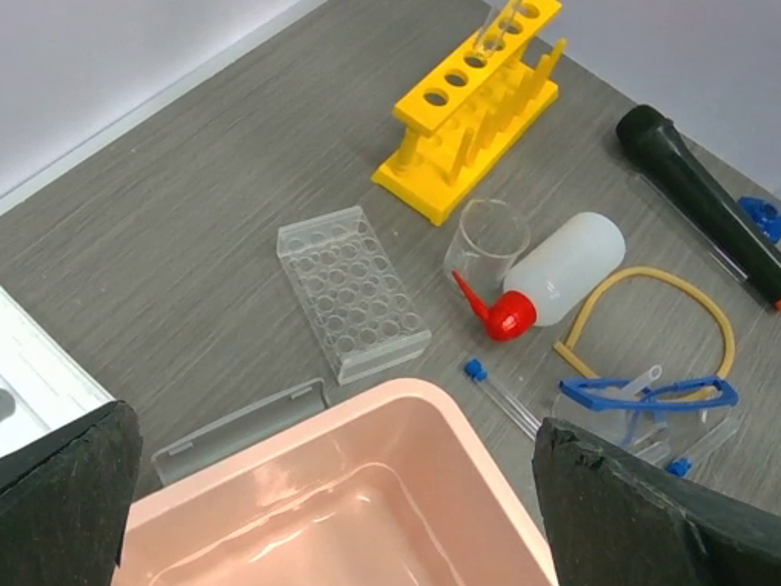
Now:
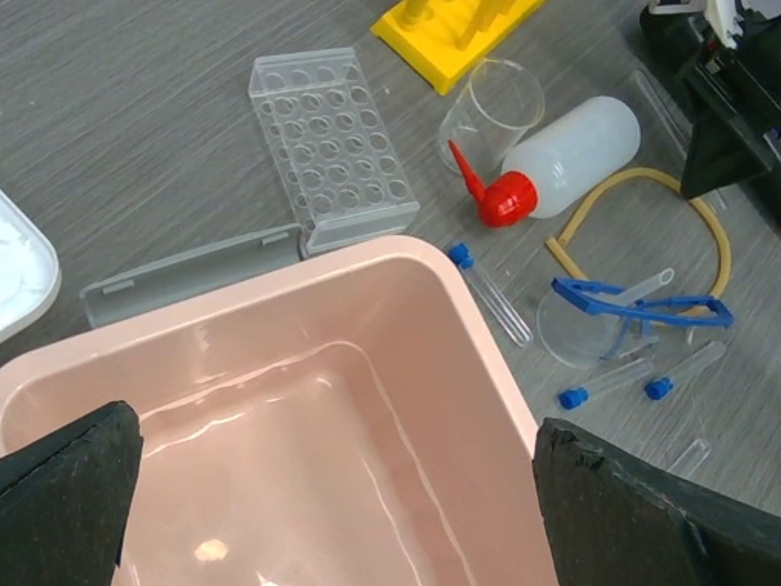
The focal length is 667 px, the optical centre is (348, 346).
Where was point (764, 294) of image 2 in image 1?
[773, 366]
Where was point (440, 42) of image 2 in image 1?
[432, 182]
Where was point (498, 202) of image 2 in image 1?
[501, 319]
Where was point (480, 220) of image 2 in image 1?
[488, 336]
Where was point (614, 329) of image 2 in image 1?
[624, 420]
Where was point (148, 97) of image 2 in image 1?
[195, 270]
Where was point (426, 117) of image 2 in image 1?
[432, 251]
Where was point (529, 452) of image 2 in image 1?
[532, 551]
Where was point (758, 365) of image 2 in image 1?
[777, 434]
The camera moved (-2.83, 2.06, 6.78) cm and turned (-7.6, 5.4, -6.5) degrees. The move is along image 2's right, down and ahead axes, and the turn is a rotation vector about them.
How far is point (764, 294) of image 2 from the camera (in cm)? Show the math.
Match in image 1: (773, 366)
Lens distortion: small
Without the rotation = (773, 366) rotated by (7.6, -5.4, 6.5) degrees = (690, 321)
Parallax in x = 690 − 764 = -74 px
Pixels from centre = 690 − 348 = 342 px
Depth = (focal length × move right − pixels from centre × move ahead) / parallax = (667 × (-2.83) − 342 × 6.78) / (-74) = (-1887.61 − 2318.76) / (-74) = -4206.37 / (-74) = 56.8 cm
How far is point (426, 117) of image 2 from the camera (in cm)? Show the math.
Match in image 1: (432, 251)
Lens distortion: small
Without the rotation = (432, 251) rotated by (7.6, -5.4, 6.5) degrees = (386, 167)
Parallax in y = 167 − 117 = 50 px
Pixels from centre = 167 − 346 = -179 px
Depth = (focal length × move down − pixels from centre × move ahead) / parallax = (667 × 2.06 − (-179) × 6.78) / 50 = (1374.02 − (-1213.62)) / 50 = 2587.64 / 50 = 51.8 cm
